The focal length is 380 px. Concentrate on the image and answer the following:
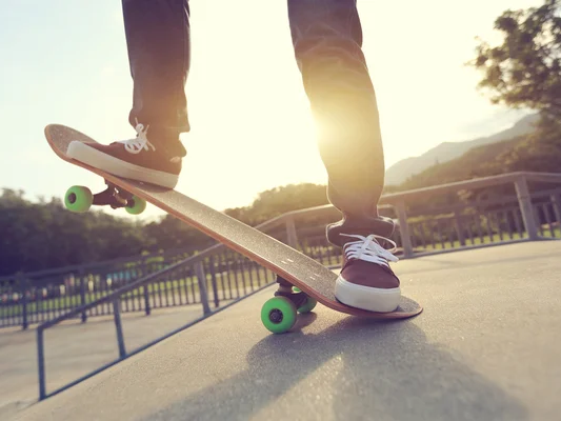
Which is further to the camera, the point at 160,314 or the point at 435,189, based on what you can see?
the point at 160,314

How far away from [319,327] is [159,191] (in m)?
0.83

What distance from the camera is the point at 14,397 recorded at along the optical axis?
4.29 m

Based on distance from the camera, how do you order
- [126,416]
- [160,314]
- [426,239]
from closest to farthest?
[126,416]
[426,239]
[160,314]

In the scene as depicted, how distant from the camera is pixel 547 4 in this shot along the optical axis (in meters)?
12.6

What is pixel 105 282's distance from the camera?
378 inches

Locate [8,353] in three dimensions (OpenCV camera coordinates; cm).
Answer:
(-490, 257, 693)

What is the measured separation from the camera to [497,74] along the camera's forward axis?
14.5 m

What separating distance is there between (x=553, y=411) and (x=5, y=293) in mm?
12616

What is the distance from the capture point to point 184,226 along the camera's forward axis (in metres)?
41.6

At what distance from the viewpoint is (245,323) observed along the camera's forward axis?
1.43 m

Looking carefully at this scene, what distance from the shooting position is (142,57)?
145cm

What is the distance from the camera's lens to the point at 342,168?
1.09 meters

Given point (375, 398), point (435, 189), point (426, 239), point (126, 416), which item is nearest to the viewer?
point (375, 398)

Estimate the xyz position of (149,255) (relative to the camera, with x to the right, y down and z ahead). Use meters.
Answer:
(-2.97, 1.02, 8.70)

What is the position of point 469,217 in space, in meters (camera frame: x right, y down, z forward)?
(2.39, 0.09, 4.75)

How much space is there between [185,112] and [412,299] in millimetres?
1146

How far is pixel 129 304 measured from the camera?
9.29 m

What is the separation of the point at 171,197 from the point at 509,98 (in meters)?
16.5

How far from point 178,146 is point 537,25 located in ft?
52.5

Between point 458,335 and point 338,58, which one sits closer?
point 458,335

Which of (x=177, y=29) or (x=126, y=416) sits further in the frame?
(x=177, y=29)

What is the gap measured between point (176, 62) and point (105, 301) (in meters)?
2.21
